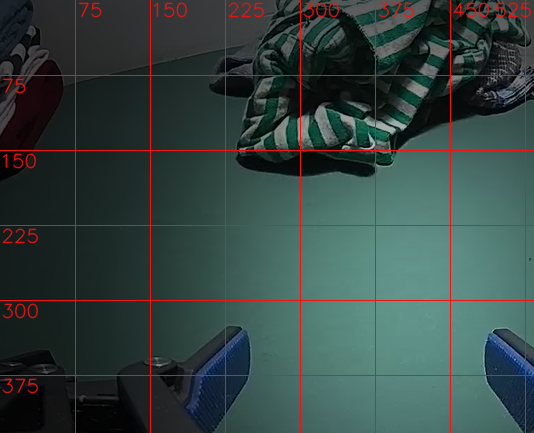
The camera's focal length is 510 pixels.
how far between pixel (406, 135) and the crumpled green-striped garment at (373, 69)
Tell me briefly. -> Estimated: 6.6 centimeters.
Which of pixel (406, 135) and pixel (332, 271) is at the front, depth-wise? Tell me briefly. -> Pixel (332, 271) is closer.
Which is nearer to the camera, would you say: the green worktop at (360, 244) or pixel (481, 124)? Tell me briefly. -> The closer one is the green worktop at (360, 244).
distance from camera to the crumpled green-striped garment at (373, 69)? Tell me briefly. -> It's about 39.2 centimeters away.
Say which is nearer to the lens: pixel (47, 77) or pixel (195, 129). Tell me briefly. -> Pixel (195, 129), by the look of it.
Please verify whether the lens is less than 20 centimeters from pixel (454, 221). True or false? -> False
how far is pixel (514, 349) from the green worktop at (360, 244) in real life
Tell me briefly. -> It comes to 23.6 centimeters.
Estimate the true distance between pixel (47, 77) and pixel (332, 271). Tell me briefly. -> Best guess: 46.7 centimeters.
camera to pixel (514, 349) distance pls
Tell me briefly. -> Close to 10.7 centimeters.
